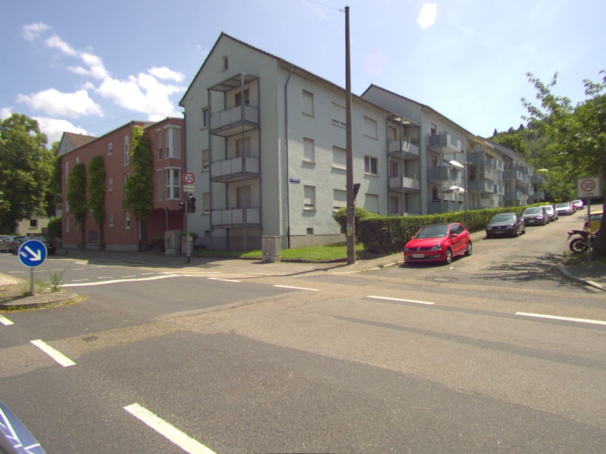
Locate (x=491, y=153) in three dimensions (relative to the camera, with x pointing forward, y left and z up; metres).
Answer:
(47.68, -23.67, 9.08)

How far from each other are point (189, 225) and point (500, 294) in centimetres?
2117

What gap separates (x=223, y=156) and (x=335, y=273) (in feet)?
42.3

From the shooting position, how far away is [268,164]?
68.5 feet

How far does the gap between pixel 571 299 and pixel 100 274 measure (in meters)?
15.8

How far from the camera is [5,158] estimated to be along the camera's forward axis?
4574cm

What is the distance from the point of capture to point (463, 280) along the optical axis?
1093 centimetres

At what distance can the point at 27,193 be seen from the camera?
5179 cm

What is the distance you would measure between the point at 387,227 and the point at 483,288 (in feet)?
23.6

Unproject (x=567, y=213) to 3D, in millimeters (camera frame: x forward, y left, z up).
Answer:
(43830, -30591, 1518)

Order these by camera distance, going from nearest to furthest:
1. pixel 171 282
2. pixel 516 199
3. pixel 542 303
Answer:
pixel 542 303
pixel 171 282
pixel 516 199

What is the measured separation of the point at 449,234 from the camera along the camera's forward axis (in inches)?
560

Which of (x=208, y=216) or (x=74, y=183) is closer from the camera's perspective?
(x=208, y=216)

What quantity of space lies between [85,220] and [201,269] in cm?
2244

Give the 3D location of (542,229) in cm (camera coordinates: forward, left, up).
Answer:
(2792, -1763, -18)

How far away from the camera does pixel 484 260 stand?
14327 mm

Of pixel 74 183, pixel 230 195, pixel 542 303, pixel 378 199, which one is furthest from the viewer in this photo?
pixel 74 183

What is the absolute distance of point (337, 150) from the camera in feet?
81.6

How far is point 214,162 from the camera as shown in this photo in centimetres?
2409

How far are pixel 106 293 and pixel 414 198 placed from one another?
26612mm

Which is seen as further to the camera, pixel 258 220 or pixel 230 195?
pixel 230 195

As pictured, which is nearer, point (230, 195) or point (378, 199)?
point (230, 195)

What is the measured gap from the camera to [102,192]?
1204 inches
